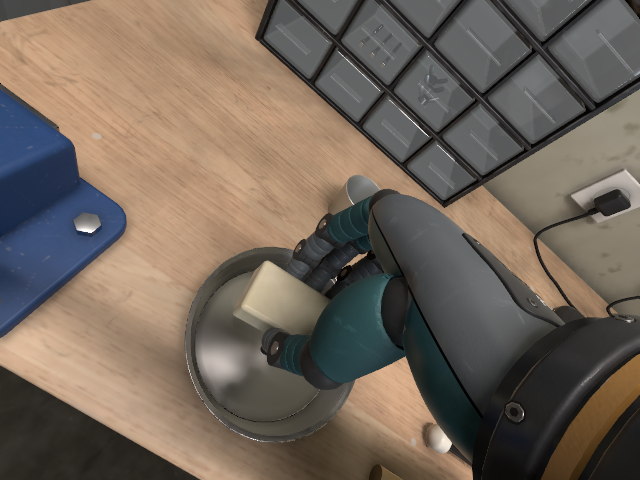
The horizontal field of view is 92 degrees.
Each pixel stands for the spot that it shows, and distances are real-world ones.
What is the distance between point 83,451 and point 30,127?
3.233ft

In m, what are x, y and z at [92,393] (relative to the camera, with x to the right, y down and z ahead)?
(-0.153, 0.103, 0.209)

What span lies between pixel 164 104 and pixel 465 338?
1.211 feet

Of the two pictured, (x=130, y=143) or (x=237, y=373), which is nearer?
(x=237, y=373)

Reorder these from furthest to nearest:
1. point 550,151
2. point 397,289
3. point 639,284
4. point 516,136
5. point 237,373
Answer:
point 639,284
point 550,151
point 516,136
point 237,373
point 397,289

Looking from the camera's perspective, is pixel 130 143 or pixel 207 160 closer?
pixel 130 143

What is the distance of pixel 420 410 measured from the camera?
1.102ft

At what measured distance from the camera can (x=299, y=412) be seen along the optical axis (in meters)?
0.26

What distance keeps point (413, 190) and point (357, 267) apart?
34.4cm

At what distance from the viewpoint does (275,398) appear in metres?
0.26

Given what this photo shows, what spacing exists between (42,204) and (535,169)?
70.8 centimetres

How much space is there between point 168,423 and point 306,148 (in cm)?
33.3

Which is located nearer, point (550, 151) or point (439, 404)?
point (439, 404)

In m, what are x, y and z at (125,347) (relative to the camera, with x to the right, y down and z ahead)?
(-0.143, 0.079, 0.229)

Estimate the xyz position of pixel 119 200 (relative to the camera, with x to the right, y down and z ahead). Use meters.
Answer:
(-0.173, -0.034, 0.270)

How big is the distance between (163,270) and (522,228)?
0.68m

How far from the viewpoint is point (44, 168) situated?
19.7cm

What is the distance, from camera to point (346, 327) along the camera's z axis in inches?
4.02

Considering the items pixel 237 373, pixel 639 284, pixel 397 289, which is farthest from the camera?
pixel 639 284

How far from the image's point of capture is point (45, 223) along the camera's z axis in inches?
8.81

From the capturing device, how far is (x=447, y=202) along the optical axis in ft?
1.70

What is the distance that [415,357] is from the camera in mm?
83

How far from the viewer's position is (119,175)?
0.914ft
